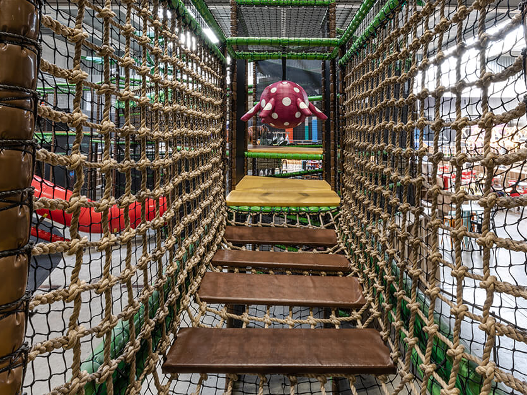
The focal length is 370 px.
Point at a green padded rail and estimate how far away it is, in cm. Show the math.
Position in the image: (282, 41)
Endpoints: (227, 40), (338, 41)
Size in pixels = sqrt((338 - 227)^2 + (41 - 40)^2) = 111 px
True size ≈ 107.3 cm
Distance = focal length * true size / size in pixels = 370 * 107.3 / 111 = 357.7 cm
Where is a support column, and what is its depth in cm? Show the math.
Position in the image: (333, 99)
Endpoints: (331, 3), (333, 189)
Size in pixels = sqrt((333 - 331)^2 + (189 - 3)^2) = 186 px
True size ≈ 194.0 cm
Distance = focal length * true size / size in pixels = 370 * 194.0 / 186 = 385.9 cm
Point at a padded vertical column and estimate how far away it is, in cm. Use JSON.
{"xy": [232, 98], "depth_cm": 384.8}
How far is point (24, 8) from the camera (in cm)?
133.3
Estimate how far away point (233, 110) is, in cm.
388.4
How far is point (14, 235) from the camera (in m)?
1.33
